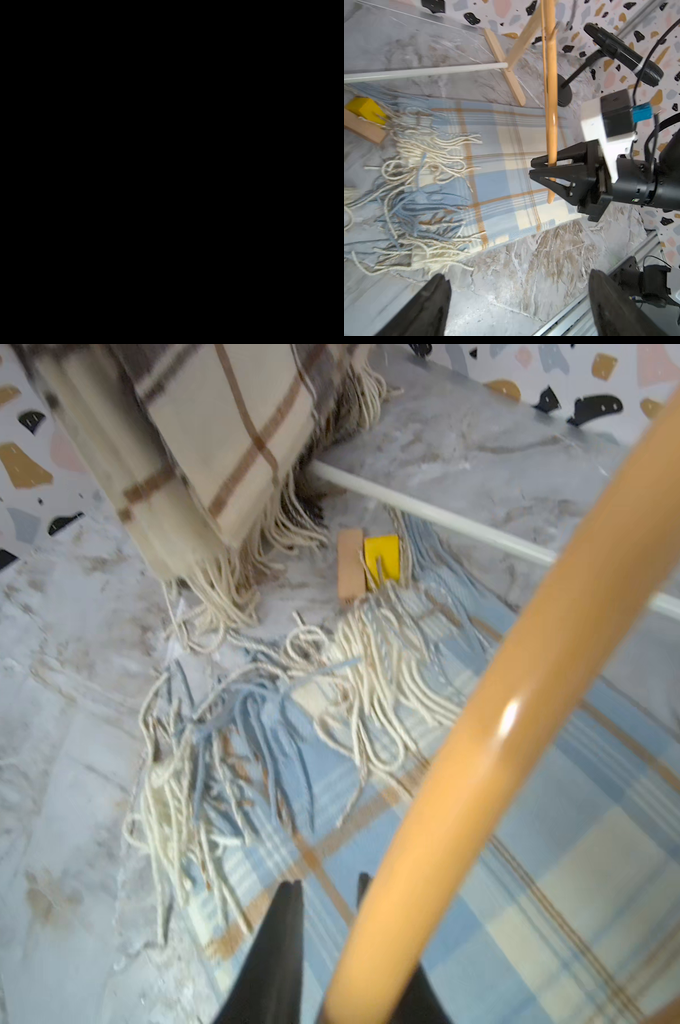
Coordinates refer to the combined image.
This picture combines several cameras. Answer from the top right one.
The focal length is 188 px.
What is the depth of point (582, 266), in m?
0.508
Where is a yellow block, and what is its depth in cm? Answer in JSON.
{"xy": [365, 109], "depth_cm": 30.9}
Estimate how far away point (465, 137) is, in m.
0.400
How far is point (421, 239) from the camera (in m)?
0.309
